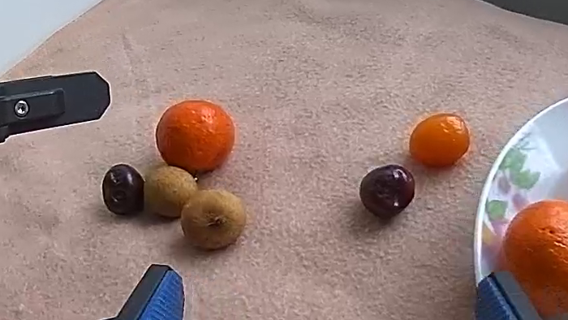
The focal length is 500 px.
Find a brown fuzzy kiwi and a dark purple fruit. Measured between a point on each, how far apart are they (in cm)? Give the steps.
Brown fuzzy kiwi: pixel (211, 214), depth ≈ 20.6 cm
Dark purple fruit: pixel (387, 188), depth ≈ 20.7 cm
Difference across the image ≈ 7.5 cm
Depth difference = 20.7 − 20.6 = 0.1 cm
Distance = √(difference across the image² + depth difference²) = √(7.5² + 0.1²) = 7.5 cm
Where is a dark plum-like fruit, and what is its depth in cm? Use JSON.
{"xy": [121, 185], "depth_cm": 23.1}
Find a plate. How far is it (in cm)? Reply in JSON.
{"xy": [545, 159], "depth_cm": 19.2}
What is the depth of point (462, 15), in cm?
31.6
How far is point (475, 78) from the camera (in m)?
0.272
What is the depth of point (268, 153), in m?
0.255
